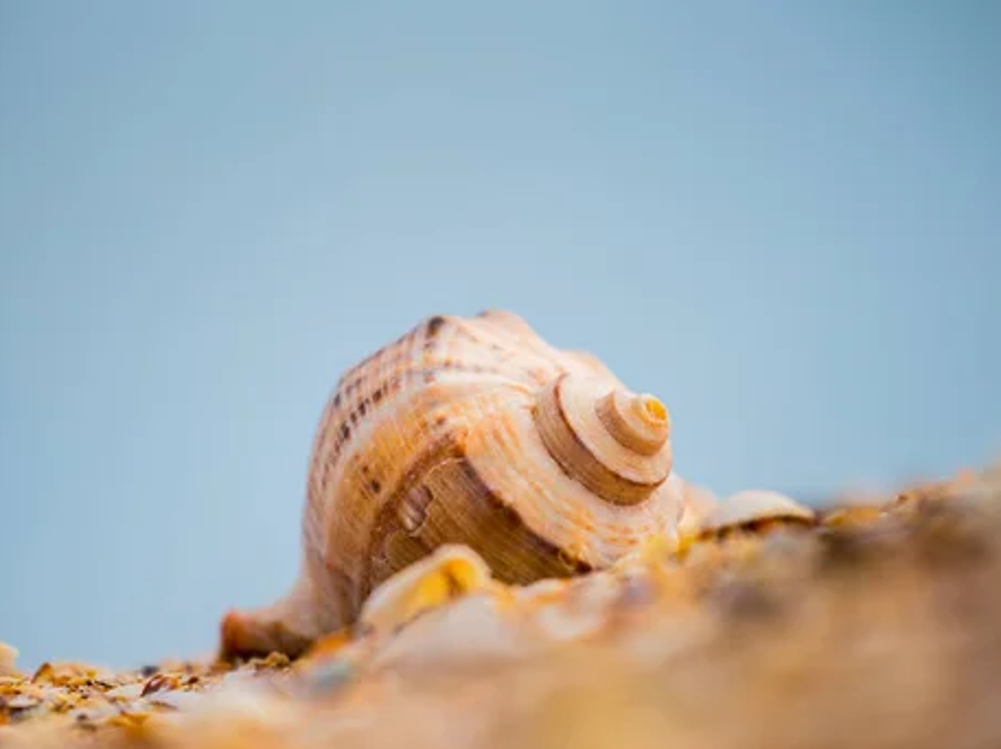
| sensor-to-small broken shell at [426, 588] distance | 18.2 cm. |
| sensor-to-point at [590, 548] distance | 26.4 cm. |
| sensor-to-point at [756, 728] distance | 13.0 cm. |
| sensor-to-point at [472, 506] distance | 26.3 cm. |
| sensor-to-point at [572, 552] distance | 26.1 cm. |
